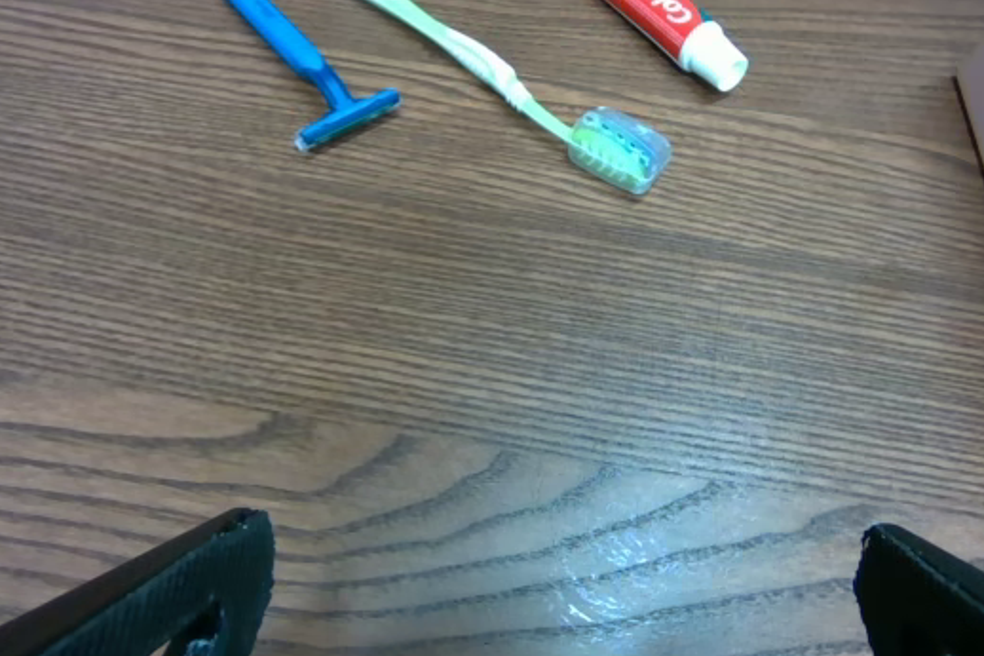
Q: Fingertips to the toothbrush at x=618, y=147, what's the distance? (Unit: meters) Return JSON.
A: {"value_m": 0.169}
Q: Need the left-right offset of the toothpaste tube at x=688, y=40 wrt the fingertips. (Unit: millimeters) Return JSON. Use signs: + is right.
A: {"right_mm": 53}
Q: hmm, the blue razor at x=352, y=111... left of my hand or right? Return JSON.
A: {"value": "left"}
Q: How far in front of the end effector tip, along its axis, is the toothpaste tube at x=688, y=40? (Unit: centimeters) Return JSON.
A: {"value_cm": 21.4}
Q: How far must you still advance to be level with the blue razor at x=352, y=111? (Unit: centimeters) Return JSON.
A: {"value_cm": 17.0}
